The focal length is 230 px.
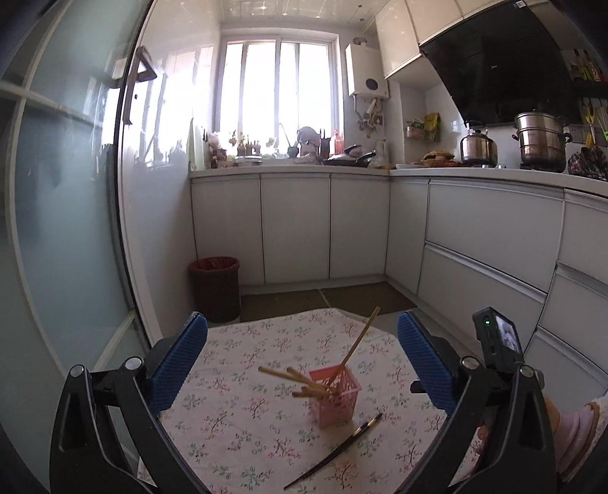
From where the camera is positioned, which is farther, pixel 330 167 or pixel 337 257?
pixel 337 257

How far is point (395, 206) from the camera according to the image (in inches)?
54.10

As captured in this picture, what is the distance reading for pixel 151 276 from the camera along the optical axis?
2.202 ft

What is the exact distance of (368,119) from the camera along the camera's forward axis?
5.680 feet

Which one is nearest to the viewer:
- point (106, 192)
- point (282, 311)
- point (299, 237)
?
point (106, 192)

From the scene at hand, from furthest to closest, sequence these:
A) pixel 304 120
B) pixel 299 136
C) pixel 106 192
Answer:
pixel 304 120
pixel 299 136
pixel 106 192

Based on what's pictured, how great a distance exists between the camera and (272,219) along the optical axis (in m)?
1.32

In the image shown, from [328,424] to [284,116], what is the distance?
2.05m

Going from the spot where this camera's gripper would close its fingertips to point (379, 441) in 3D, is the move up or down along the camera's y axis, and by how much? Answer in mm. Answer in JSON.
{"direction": "down", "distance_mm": 310}

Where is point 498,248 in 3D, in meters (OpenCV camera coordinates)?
(0.719, 0.001, 0.651)

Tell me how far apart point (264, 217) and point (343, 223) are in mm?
474

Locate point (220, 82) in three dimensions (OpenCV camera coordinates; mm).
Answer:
(-735, -1445, 1573)

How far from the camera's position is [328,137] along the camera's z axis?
1.77m

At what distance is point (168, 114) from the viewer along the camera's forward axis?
2.458 feet

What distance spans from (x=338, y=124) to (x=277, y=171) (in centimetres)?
96.0

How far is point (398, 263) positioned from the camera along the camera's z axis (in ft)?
4.54

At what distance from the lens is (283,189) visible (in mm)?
1288

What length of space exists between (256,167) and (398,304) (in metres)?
1.14

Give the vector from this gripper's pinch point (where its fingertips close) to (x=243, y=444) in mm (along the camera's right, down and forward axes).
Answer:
(-107, 311, 165)

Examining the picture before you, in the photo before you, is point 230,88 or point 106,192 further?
point 230,88

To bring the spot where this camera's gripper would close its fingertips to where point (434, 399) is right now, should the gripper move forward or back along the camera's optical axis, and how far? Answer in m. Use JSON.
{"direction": "back", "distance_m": 0.064}

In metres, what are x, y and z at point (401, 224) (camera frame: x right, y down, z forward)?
(0.583, -0.143, 1.321)

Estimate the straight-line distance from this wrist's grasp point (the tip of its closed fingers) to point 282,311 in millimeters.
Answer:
1184

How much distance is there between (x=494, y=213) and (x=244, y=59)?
2214mm

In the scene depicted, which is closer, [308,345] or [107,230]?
[107,230]

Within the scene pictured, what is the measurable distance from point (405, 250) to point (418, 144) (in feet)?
3.06

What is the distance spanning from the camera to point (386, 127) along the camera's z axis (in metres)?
1.78
